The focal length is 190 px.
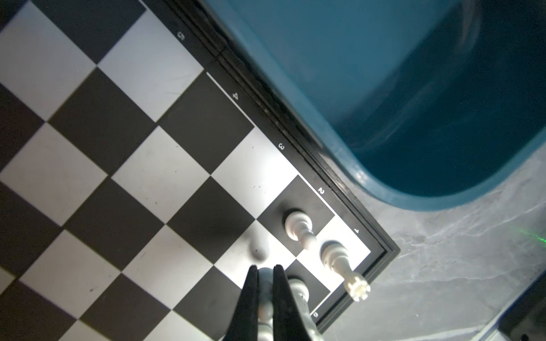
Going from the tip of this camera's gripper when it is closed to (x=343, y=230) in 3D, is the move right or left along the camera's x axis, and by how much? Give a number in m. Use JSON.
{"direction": "right", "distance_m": 0.049}

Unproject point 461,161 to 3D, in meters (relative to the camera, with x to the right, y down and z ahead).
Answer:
(0.087, -0.002, 0.085)

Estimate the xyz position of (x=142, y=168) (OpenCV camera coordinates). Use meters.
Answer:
(-0.066, 0.001, 0.101)

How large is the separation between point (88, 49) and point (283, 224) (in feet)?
0.424

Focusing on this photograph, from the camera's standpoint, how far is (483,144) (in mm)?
85

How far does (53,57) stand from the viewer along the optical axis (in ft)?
0.294

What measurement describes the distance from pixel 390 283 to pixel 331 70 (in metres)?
0.162

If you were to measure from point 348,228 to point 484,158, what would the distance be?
7.0 centimetres

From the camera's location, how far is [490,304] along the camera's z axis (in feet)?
0.563

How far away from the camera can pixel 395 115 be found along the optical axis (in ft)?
0.423

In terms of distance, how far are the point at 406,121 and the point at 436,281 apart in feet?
0.437

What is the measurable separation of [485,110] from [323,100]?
0.080 meters

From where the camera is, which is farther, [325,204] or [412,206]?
[325,204]

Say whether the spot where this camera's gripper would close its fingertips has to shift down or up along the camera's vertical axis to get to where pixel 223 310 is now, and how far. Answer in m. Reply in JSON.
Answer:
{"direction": "down", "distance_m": 0.031}

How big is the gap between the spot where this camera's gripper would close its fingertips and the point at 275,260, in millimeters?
24

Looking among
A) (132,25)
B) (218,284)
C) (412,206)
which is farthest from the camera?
(218,284)

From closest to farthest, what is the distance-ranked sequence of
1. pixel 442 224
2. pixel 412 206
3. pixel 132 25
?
pixel 412 206 → pixel 132 25 → pixel 442 224

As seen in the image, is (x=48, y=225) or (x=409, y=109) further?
(x=409, y=109)

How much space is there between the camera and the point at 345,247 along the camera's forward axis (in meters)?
0.119

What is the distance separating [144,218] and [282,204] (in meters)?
0.077

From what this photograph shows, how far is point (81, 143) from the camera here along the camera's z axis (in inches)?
3.76

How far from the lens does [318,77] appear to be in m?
0.121

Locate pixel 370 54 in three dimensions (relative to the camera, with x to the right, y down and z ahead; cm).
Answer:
(6.7, -6.8, 12.3)

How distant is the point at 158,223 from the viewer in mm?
105

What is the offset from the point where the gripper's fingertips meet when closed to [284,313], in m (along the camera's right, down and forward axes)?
(0.007, -0.004, -0.029)

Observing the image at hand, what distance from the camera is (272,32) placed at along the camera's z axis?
0.114 m
